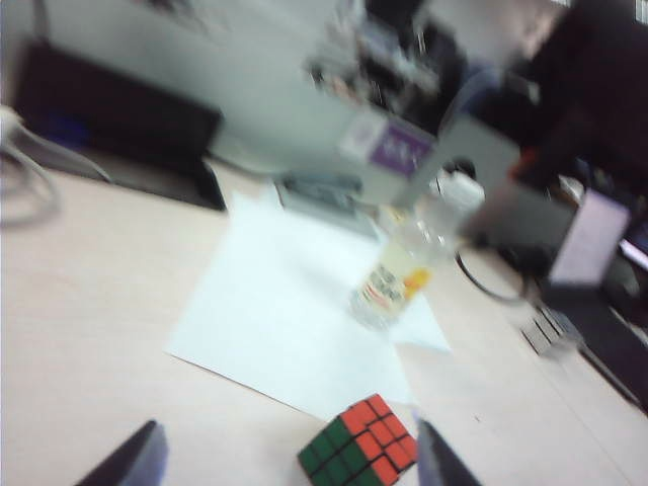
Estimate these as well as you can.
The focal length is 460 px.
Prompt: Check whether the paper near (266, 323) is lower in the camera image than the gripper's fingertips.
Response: No.

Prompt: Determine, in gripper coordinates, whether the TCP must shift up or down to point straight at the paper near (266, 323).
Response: Shift down.

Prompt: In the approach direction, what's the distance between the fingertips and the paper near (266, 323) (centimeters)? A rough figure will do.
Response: 29 centimeters in the pointing direction.

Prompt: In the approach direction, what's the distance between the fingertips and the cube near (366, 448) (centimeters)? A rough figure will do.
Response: 15 centimeters in the pointing direction.

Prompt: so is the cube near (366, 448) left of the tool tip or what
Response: No

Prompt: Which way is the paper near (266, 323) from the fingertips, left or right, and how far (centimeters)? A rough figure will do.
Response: Around 6 centimeters left.

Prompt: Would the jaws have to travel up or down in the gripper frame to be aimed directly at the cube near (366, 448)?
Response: Go down.

